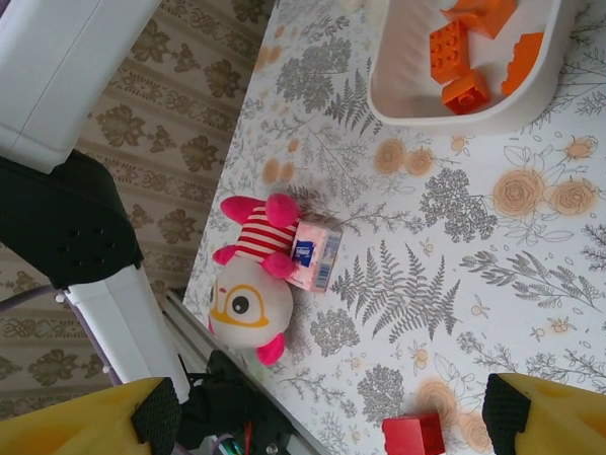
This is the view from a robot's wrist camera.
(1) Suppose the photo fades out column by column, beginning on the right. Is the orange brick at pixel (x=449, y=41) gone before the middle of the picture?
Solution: Yes
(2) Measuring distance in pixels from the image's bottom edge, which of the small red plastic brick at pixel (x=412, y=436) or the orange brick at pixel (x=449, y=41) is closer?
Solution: The small red plastic brick
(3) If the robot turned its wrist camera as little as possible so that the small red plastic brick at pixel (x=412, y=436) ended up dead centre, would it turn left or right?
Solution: Right
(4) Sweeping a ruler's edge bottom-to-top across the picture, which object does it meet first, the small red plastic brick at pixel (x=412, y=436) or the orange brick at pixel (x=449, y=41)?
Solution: The small red plastic brick
